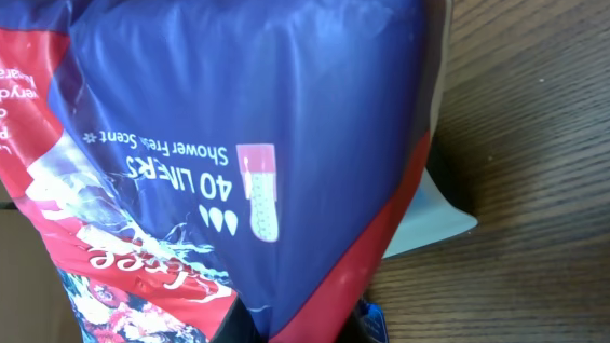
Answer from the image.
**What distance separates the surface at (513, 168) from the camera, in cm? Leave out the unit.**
18.4

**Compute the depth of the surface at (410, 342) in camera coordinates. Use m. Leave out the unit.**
0.211

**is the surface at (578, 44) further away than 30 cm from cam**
no

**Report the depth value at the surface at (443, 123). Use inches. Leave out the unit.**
8.3

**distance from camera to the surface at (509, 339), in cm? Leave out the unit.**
17.9

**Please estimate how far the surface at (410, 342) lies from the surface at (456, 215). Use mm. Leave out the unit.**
86

